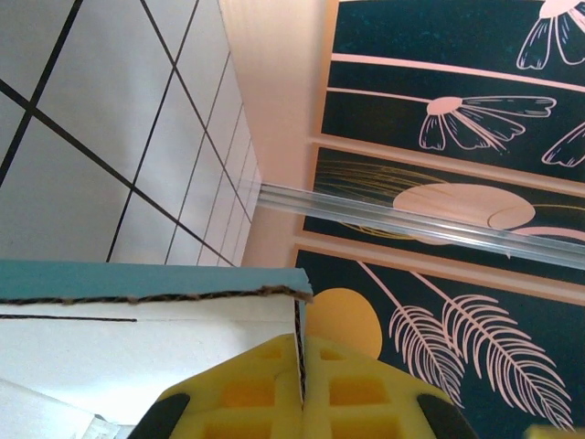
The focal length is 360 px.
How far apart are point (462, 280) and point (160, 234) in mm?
673

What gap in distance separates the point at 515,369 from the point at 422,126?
0.579m

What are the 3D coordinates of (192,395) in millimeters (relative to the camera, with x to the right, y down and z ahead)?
(-17, 30, 63)

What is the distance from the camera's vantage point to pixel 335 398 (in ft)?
0.230

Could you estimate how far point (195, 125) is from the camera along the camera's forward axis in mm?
340

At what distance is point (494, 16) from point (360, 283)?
568 mm

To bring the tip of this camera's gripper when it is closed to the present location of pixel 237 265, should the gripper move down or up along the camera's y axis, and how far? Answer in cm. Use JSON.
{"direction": "down", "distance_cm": 5.0}

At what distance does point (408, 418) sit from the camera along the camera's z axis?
5.6 centimetres

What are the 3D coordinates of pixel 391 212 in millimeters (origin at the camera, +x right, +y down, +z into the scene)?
(217, -19, 779)

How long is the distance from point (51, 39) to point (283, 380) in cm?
17.5

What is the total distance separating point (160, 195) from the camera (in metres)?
0.296

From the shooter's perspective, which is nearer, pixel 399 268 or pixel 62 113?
pixel 62 113

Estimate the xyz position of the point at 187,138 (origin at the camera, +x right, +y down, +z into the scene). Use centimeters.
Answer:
(-9.4, -7.6, 32.9)

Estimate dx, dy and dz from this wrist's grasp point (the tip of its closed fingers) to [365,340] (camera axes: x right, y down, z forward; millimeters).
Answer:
(152, 212, 652)

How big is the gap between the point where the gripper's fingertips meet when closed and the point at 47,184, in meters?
0.150

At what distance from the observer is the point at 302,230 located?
2.616ft

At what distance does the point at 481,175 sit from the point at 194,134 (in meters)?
0.433

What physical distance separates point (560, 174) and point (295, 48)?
40.6 cm

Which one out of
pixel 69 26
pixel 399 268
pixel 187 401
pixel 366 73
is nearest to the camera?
pixel 187 401

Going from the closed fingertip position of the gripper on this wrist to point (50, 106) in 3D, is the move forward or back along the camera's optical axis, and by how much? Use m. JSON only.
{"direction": "forward", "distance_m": 0.070}

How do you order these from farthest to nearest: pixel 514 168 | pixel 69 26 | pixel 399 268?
pixel 399 268 → pixel 514 168 → pixel 69 26

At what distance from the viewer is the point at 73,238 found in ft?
0.650

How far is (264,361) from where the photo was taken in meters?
0.076

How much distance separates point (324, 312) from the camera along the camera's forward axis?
758mm

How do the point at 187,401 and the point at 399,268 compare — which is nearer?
the point at 187,401

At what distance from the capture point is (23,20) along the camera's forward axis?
0.142m

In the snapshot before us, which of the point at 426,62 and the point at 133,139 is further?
the point at 426,62
